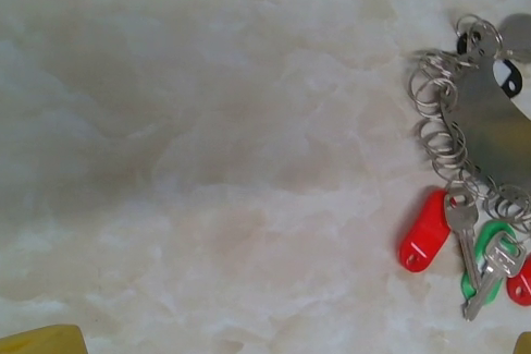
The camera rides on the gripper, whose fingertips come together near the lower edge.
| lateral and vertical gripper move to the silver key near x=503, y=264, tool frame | right: 0.114m, then down: 0.068m |
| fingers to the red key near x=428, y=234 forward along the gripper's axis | 0.121m |
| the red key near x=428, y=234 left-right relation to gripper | right |
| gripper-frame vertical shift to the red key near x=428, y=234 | down: 0.044m |
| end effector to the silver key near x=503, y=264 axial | 0.129m |
